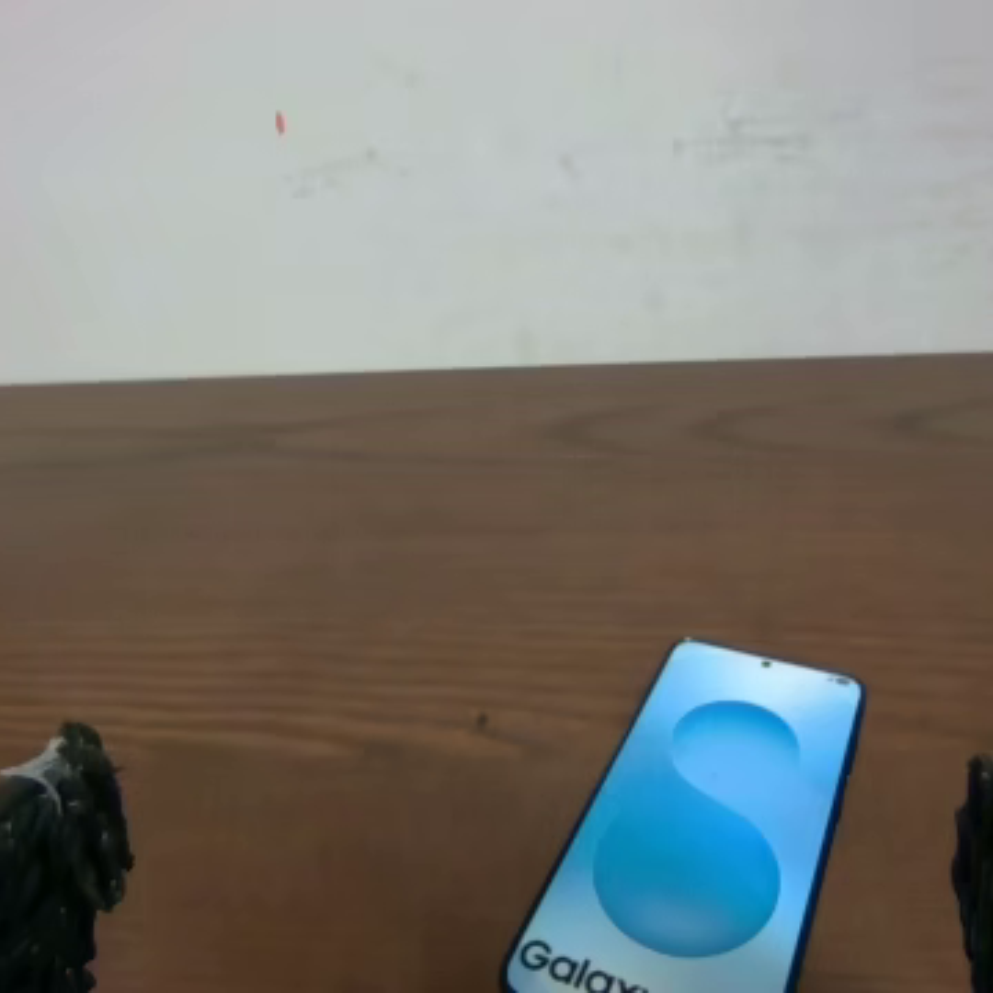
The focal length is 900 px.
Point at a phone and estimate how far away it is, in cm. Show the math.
Location: (679, 897)
Edges: (584, 809), (819, 870)
Span in pixels = √((819 − 584)² + (870 − 809)²) = 243 px
True span ≈ 7.4 cm
Depth = focal length × true span ÷ span in pixels = 900 × 7.4 ÷ 243 = 27.4 cm
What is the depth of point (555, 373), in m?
0.61
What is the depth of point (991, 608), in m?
0.38
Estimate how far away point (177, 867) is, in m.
0.29
